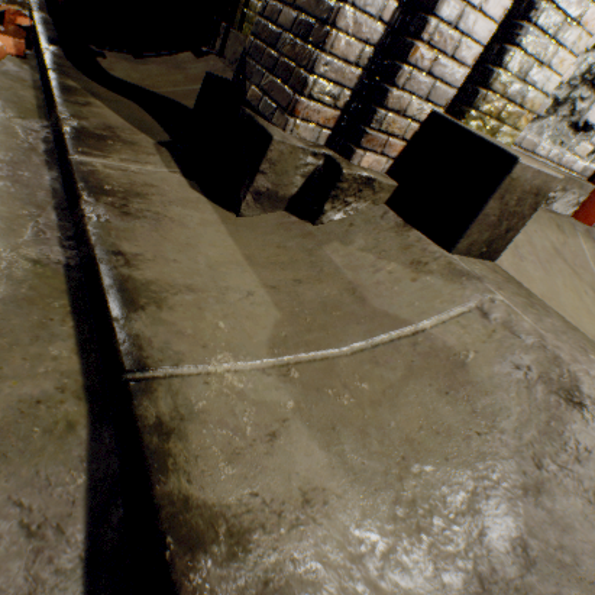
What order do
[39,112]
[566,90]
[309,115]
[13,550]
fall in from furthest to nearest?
1. [566,90]
2. [39,112]
3. [309,115]
4. [13,550]

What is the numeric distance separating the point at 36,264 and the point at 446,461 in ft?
4.55

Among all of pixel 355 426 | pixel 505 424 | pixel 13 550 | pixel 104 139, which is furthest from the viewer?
pixel 104 139

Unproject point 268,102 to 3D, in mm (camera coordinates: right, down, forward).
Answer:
(-141, -911, 2079)

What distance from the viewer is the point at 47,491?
1.01 meters

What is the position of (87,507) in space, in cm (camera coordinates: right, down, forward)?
(-48, 47, 104)

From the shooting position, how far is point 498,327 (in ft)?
5.51

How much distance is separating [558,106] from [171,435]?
269cm

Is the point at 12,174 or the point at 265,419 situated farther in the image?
the point at 12,174

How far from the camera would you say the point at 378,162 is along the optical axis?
214 cm

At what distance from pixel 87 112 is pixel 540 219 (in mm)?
2658

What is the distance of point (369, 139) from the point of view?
202 cm

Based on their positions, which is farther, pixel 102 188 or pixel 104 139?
pixel 104 139

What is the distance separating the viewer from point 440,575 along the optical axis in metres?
1.09

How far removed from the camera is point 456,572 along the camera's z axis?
3.64 ft

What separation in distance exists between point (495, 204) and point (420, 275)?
422 mm

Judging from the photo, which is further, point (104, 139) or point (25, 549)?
point (104, 139)

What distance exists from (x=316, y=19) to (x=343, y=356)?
1.37 metres

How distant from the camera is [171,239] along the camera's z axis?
1718 mm

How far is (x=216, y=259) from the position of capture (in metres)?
1.72

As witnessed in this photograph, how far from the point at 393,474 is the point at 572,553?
16.6 inches

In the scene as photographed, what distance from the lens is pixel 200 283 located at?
1.58 metres

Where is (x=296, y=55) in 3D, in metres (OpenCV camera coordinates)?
(-0.01, -1.05, 1.94)
